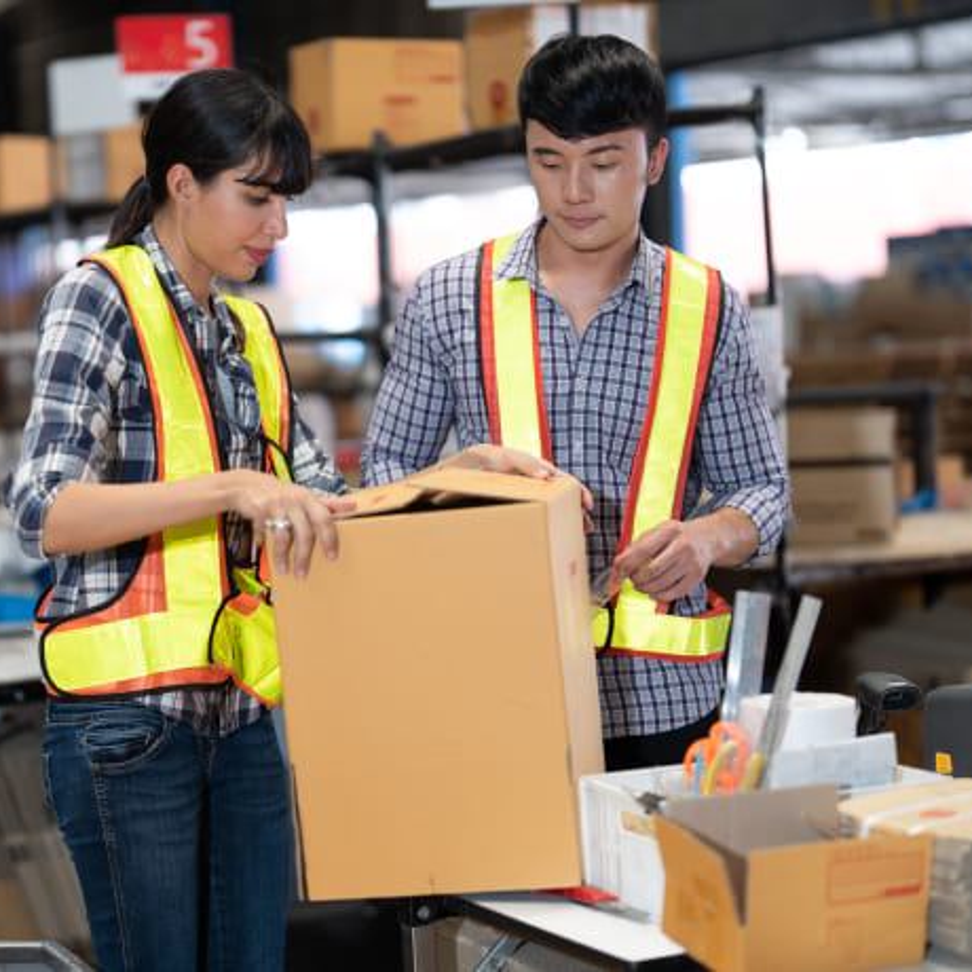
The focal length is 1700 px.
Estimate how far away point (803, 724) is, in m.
1.822
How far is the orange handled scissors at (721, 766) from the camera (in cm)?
176.2
